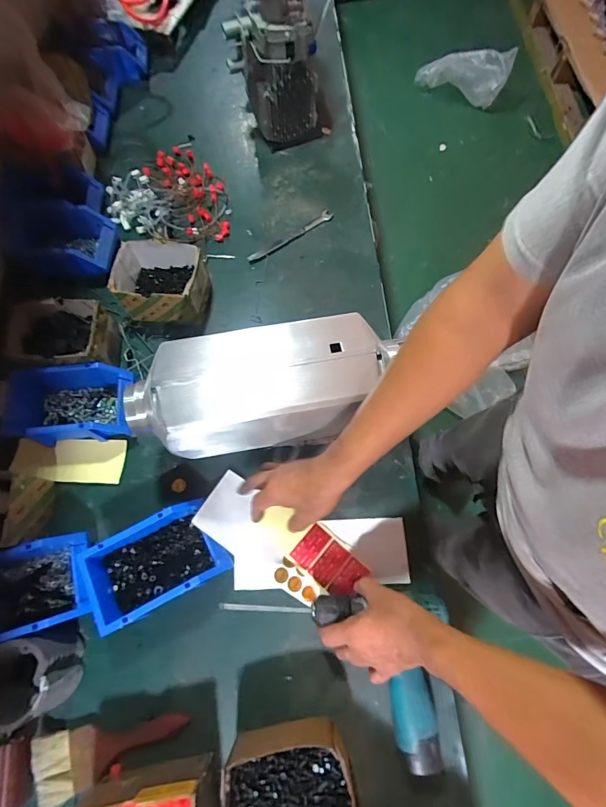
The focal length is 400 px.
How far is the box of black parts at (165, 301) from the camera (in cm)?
73.6
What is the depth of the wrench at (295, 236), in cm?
83.0
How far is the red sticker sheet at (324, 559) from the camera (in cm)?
60.7
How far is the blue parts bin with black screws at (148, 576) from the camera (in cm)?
58.0
